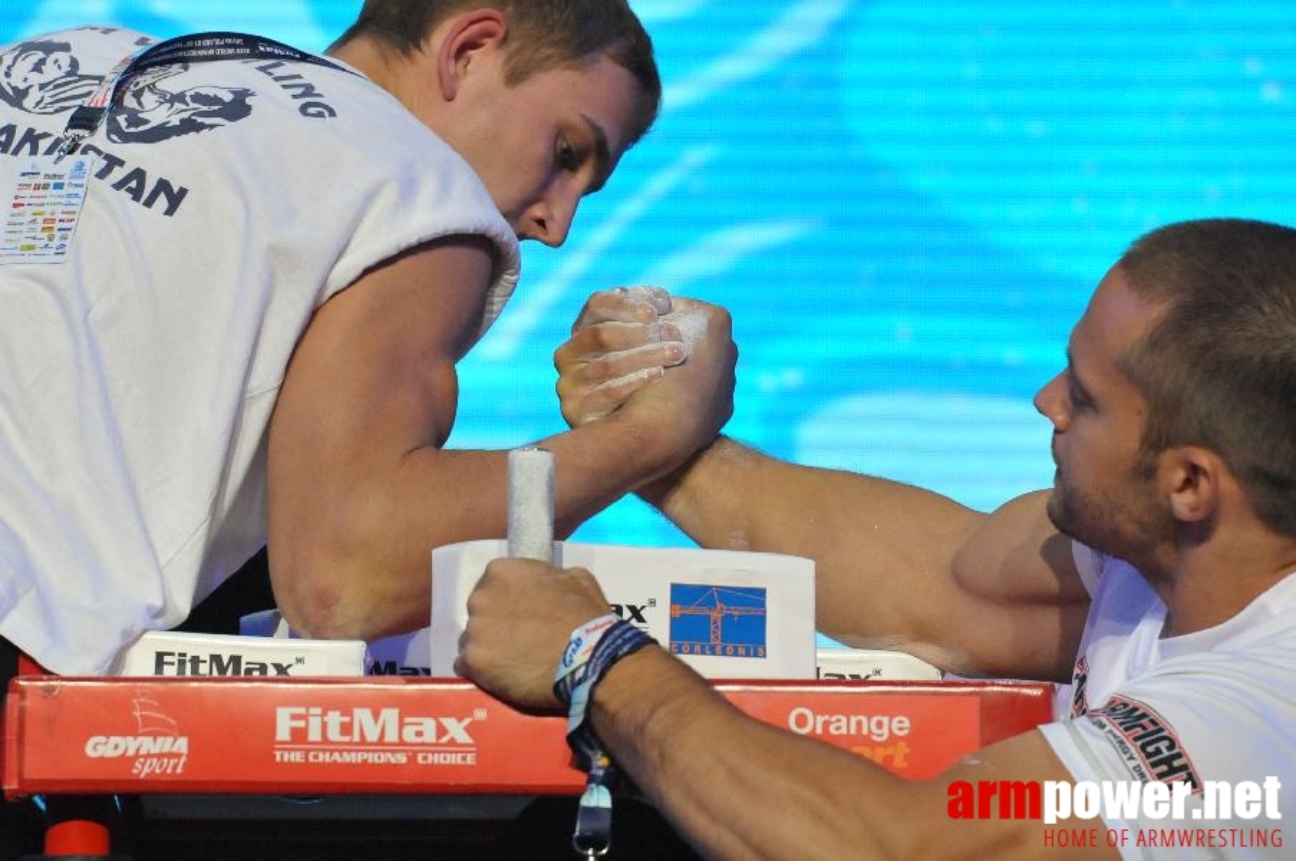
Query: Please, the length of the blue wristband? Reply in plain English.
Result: The longest side of the blue wristband is approximately 0.09 m.
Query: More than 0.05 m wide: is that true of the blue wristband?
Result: No
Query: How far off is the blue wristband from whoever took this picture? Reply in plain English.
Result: In camera coordinates, the blue wristband has a depth of 1.47 m.
